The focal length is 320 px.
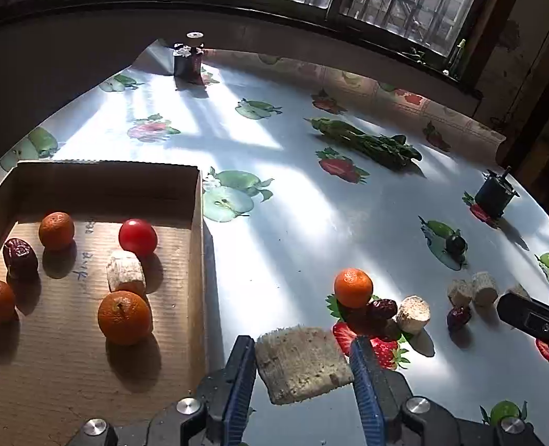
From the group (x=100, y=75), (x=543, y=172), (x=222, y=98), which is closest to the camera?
(x=222, y=98)

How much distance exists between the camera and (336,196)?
1.232 ft

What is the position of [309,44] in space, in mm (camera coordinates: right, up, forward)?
(123, 729, 1149)

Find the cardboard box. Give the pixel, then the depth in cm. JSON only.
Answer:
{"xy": [45, 369], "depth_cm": 15.4}

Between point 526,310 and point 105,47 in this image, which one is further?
point 105,47

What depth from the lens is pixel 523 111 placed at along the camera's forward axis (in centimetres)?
114.8

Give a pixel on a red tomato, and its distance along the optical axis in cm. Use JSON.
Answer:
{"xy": [138, 237], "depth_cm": 22.7}

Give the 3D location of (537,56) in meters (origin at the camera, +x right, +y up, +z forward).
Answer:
(1.228, 0.875, 1.003)

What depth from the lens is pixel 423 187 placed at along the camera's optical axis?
0.46 metres

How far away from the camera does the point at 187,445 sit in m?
0.06

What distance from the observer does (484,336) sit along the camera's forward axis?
258 millimetres

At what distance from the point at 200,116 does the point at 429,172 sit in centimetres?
38.9

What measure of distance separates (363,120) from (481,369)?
52.5 centimetres

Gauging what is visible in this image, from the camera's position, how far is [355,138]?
489 millimetres

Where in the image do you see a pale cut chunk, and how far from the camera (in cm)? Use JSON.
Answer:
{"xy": [303, 364], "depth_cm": 9.7}

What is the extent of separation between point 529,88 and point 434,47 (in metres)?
0.52

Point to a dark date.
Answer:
(20, 258)

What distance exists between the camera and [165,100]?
49.1 centimetres

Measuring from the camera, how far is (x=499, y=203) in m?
0.45

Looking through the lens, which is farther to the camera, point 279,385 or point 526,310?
point 526,310

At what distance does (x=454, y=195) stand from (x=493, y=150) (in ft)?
1.14
